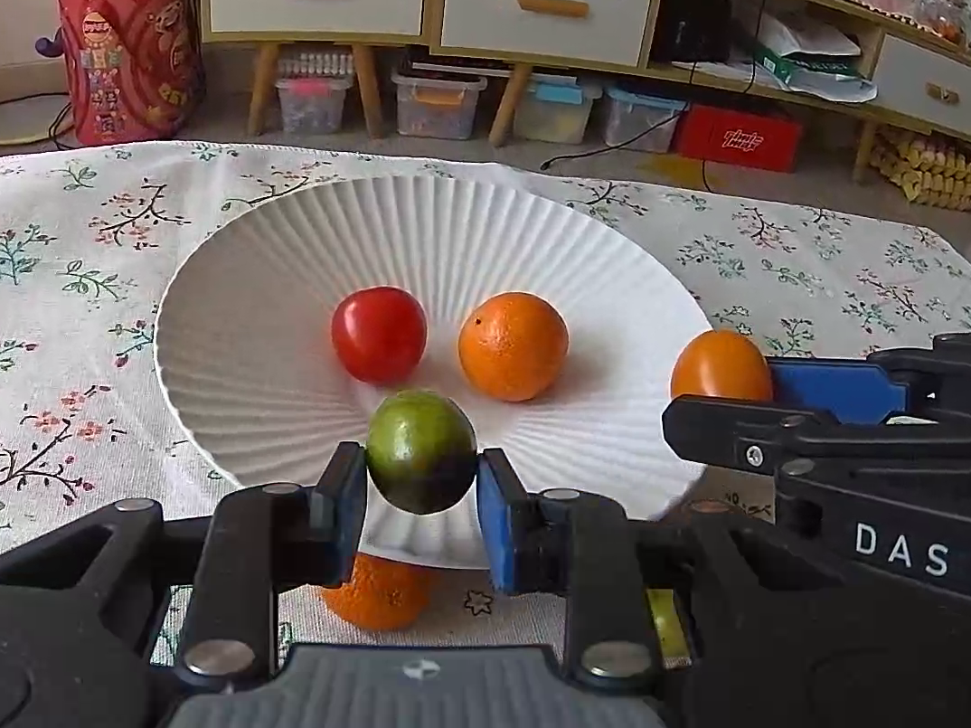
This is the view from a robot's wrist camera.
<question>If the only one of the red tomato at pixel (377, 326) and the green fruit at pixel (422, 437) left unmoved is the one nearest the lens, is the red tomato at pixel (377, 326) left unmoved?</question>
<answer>no</answer>
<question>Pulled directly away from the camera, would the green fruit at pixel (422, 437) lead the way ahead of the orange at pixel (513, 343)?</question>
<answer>no</answer>
